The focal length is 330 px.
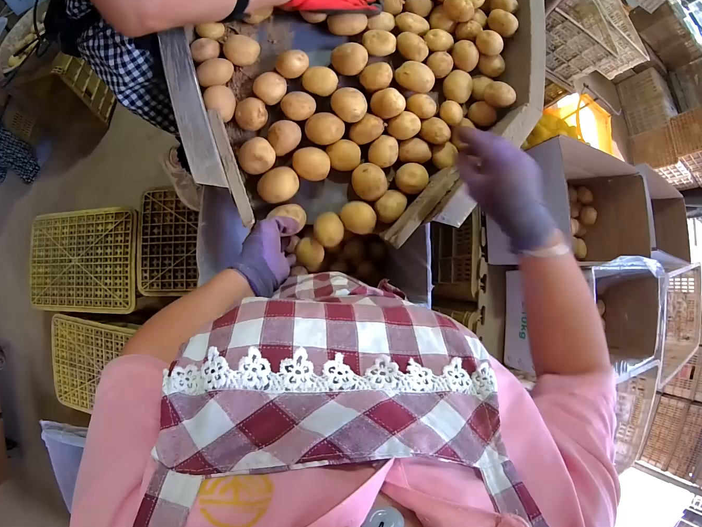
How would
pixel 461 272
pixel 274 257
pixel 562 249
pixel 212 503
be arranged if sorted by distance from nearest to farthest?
1. pixel 212 503
2. pixel 562 249
3. pixel 274 257
4. pixel 461 272

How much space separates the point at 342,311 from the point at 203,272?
15.06 inches

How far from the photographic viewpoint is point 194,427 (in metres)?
0.156

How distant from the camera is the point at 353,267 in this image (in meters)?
0.853

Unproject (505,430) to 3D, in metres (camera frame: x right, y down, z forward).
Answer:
(0.115, 0.122, 0.196)

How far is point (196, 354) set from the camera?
0.210m

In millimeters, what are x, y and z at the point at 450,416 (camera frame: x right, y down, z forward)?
(65, 99, 187)

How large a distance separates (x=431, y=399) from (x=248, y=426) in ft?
0.384

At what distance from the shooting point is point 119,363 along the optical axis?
23.2 cm

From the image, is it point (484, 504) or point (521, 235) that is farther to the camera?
point (521, 235)

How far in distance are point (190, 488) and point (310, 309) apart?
157 millimetres

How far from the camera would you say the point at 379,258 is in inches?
34.12

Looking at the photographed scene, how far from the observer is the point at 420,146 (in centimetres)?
47.7

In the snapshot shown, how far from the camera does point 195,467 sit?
0.444 feet

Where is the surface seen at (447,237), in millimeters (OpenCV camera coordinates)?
(289, -78, 940)

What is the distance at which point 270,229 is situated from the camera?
1.304 feet

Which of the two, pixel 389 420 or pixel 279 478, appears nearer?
pixel 279 478

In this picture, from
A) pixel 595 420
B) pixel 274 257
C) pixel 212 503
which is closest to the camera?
pixel 212 503

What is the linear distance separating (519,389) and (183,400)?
0.832 ft

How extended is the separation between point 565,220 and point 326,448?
56.2 centimetres

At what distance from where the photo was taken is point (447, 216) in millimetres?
426

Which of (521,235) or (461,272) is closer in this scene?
(521,235)

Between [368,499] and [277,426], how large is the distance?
0.220ft
